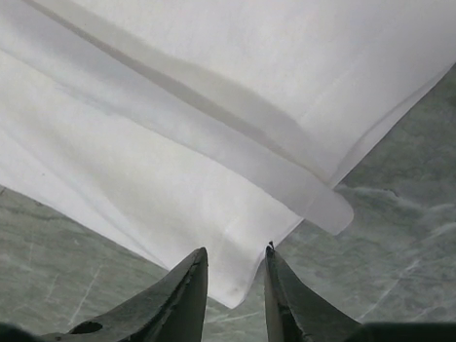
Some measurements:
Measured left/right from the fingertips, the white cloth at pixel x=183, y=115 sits 0.9 in to the left.
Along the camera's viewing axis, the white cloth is 6.7 in out.
